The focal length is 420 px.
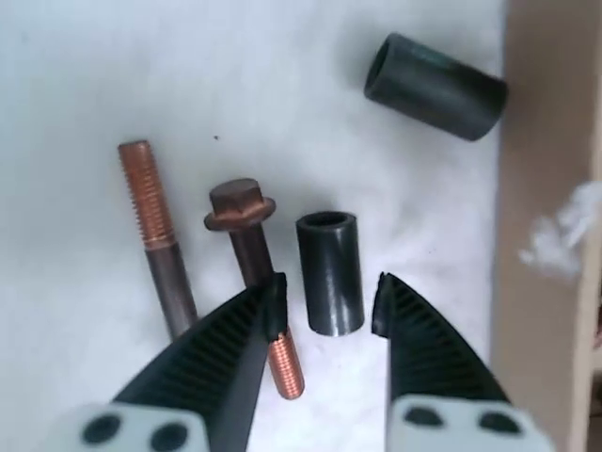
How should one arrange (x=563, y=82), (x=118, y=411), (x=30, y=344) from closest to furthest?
(x=118, y=411) → (x=563, y=82) → (x=30, y=344)

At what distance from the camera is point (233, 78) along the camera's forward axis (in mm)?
118

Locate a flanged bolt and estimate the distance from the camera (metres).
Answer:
(246, 247), 0.121 metres

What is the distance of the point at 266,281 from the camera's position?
0.121m

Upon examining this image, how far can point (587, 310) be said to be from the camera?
0.104 m

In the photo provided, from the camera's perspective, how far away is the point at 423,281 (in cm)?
14.3

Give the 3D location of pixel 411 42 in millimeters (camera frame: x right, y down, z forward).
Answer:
(26, -47, 109)

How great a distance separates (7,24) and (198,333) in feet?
0.305

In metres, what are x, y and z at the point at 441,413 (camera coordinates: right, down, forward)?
(0.023, 0.033, 0.075)

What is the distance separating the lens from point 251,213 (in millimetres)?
115

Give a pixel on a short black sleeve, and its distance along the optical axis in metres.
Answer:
(329,268), 0.120 metres

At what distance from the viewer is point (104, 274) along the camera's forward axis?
0.422ft

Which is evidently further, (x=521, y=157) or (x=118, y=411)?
(x=521, y=157)

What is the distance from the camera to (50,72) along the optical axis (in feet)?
0.368

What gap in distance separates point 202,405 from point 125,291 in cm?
6.4

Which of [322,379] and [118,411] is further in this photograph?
[322,379]

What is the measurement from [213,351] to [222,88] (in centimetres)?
7.1

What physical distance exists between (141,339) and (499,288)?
0.388ft

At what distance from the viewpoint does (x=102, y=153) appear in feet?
0.391
